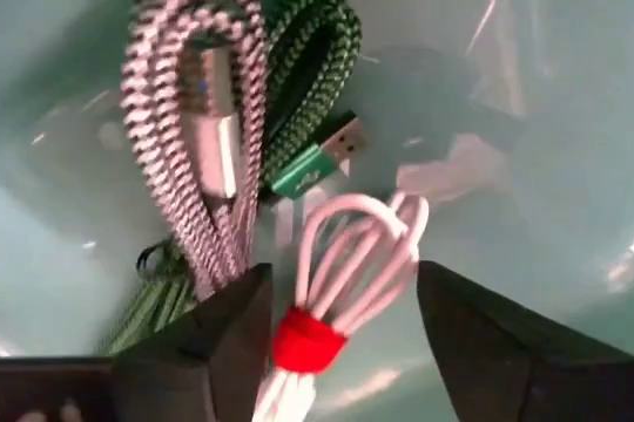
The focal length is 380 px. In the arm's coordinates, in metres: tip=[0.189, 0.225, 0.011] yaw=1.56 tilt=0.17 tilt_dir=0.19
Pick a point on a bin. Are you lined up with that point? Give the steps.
Bin: at (26, 235)
Where the gripper would land: (348, 262)
Error right in the picture ≈ -0.102 m
Error up in the picture ≈ 0.003 m
Picture right, in the arm's axes = (cos(yaw), sin(yaw)) = (cos(1.56), sin(1.56)) = (0.011, 1.000)
Picture up, in the arm's axes = (-sin(yaw), cos(yaw)) = (-1.000, 0.011)
Move = error right × picture right + error up × picture up = -0.102 × (0.011, 1.000) + 0.003 × (-1.000, 0.011) = (-0.004, -0.102) m
Target = tip + move = (0.189, 0.225) + (-0.004, -0.102) = (0.185, 0.123) m
Length of the move = √((-0.004)² + (-0.102)²) = 0.102 m
Lined up (within 0.02 m)? 0.102 ≥ 0.02, so no
